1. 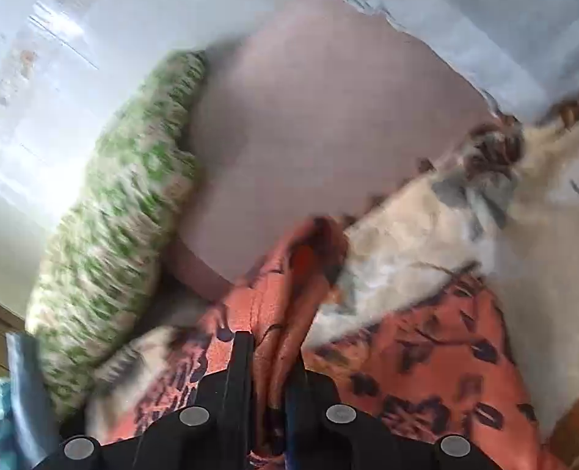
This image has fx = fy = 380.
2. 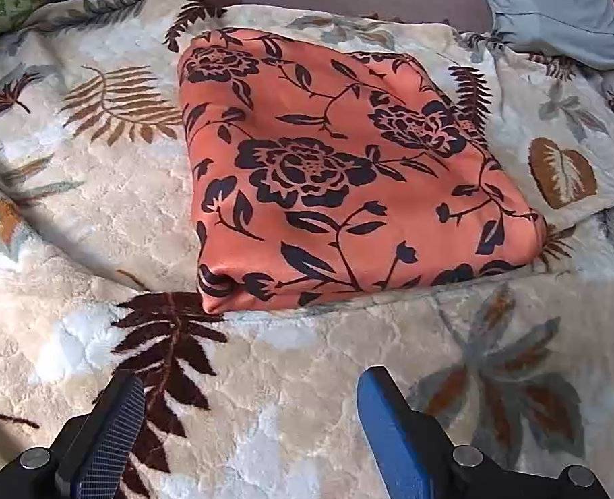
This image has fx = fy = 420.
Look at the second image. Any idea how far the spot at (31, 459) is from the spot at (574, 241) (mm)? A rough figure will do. Roughly 347 mm
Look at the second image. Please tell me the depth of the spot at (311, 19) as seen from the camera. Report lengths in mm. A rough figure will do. Roughly 480 mm
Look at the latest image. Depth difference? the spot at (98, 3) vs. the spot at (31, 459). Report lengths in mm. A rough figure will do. Roughly 368 mm
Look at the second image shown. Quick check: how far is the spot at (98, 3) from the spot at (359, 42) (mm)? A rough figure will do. Roughly 340 mm
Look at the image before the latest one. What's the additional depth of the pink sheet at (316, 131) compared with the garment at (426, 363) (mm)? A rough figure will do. Roughly 191 mm
